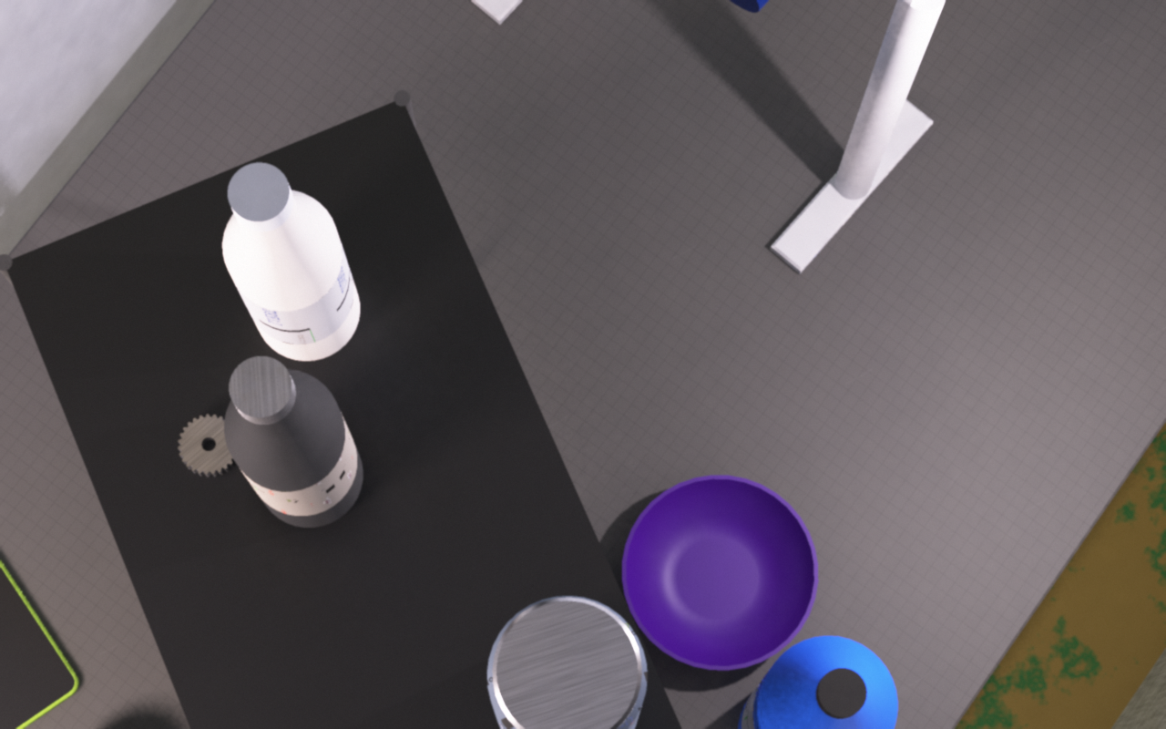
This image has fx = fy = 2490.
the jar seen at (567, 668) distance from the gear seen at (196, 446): 0.29 m.
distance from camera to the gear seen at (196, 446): 1.40 m.
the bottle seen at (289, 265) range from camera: 1.26 m.
